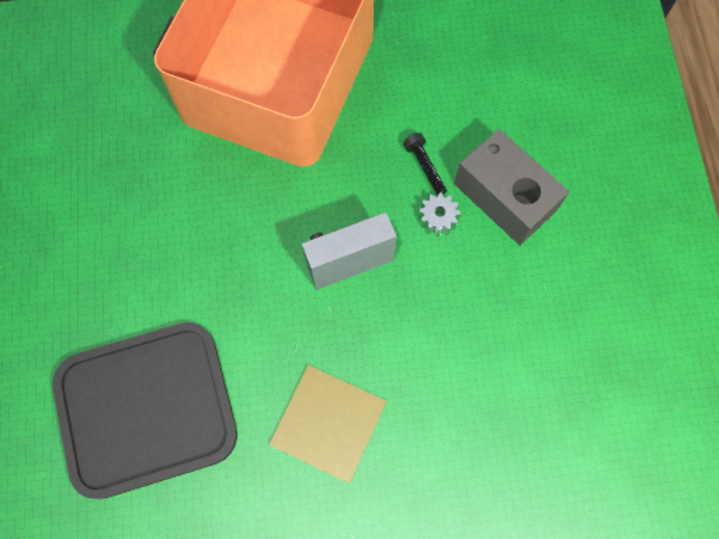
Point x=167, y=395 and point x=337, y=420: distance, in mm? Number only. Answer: 163
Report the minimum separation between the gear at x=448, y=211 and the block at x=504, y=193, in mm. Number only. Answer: 19
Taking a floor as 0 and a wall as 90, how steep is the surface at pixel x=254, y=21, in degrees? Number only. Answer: 0
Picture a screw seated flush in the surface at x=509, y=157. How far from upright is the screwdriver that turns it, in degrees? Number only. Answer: 0
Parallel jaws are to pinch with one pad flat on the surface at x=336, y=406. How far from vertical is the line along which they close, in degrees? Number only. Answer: 0
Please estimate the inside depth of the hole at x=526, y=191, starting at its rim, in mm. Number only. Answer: 42
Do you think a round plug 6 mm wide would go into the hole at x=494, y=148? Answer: Yes.
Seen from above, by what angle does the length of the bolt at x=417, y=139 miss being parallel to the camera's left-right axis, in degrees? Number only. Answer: 64
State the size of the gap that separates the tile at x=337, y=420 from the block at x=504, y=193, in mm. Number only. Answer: 207
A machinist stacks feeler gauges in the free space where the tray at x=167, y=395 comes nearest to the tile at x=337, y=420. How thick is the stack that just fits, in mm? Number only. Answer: 31
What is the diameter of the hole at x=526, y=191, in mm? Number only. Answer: 28
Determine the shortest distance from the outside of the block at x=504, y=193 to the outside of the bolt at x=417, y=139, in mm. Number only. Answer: 12
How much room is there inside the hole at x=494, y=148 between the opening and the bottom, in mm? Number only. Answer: 6
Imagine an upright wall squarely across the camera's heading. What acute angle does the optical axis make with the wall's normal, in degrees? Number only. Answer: 73
